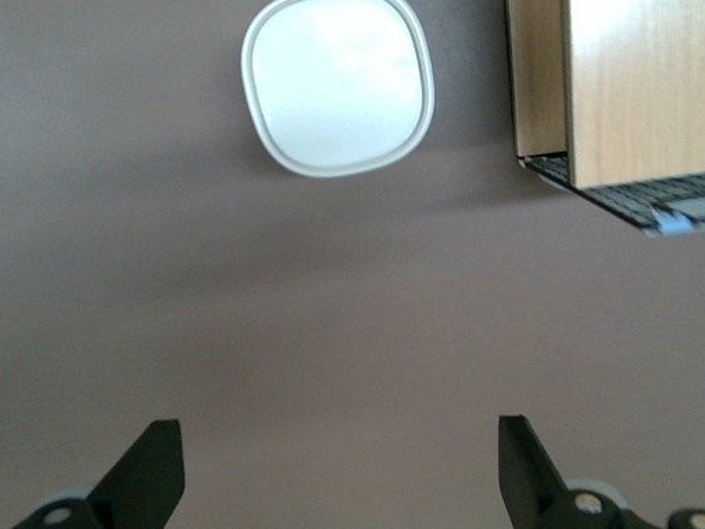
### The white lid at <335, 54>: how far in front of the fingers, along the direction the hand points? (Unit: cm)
23.6 centimeters.

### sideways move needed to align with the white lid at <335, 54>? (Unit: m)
Left 0.022 meters.

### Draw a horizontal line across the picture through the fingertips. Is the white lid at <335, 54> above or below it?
Above.

